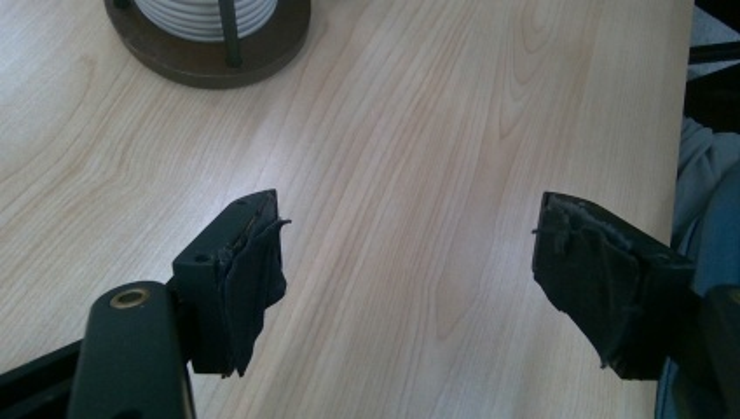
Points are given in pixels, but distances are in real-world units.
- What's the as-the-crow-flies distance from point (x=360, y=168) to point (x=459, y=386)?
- About 0.121 metres apart.
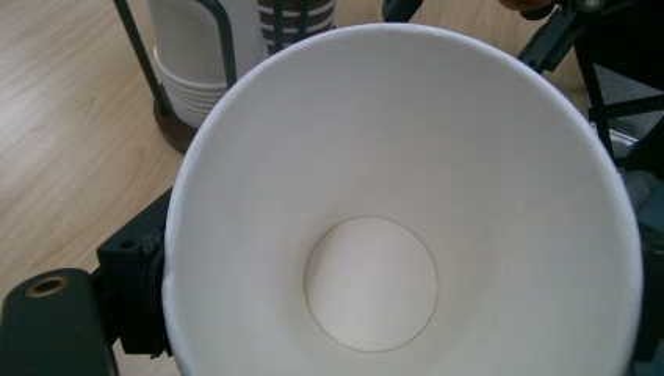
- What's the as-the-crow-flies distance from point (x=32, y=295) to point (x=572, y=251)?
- About 0.103 metres apart.
